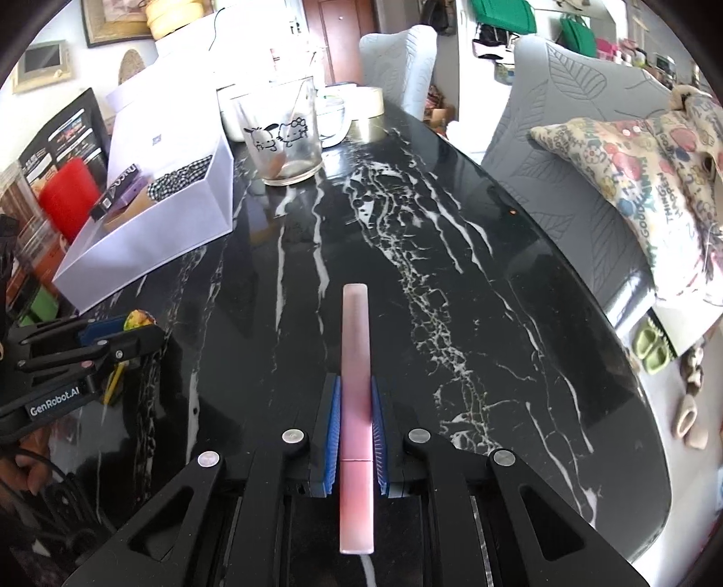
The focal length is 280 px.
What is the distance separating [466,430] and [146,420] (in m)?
0.19

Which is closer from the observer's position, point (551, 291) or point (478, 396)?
point (478, 396)

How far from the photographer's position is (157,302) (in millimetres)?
191

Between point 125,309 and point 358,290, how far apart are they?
0.22 metres

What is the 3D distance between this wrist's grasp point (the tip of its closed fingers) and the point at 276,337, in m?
0.06

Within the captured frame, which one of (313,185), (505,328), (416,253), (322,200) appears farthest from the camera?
(313,185)

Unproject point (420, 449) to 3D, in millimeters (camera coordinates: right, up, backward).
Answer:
(18, -39, -69)

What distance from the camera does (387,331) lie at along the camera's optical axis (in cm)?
15.0

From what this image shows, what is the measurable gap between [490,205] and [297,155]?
7.40 inches

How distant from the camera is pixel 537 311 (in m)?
0.14

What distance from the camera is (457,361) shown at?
13.4cm

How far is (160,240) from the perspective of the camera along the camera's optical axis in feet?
0.67

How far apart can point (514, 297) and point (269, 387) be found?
15.2 centimetres

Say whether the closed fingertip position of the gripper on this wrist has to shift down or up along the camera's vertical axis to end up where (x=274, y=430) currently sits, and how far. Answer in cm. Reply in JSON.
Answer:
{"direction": "down", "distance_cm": 2.4}

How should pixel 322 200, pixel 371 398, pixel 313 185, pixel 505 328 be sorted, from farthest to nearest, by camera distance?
pixel 313 185, pixel 322 200, pixel 505 328, pixel 371 398

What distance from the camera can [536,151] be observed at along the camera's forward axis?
32.0cm

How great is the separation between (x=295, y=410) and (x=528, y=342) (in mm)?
130

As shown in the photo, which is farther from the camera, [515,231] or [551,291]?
[515,231]

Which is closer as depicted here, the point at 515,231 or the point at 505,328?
the point at 505,328

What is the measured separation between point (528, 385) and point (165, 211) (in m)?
0.29

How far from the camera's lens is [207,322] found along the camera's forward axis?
17.0 cm

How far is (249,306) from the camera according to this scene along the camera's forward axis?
173 mm

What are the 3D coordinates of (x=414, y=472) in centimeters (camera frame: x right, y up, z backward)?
(1.6, -4.4, -6.5)

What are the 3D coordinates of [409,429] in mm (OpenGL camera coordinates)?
(17, -38, -80)

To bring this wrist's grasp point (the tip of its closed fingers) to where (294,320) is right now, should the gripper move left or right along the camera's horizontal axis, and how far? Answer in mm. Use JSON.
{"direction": "left", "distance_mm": 37}

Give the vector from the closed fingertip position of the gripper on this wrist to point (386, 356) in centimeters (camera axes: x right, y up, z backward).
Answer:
(1.5, 1.2, -1.2)

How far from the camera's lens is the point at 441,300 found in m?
0.16
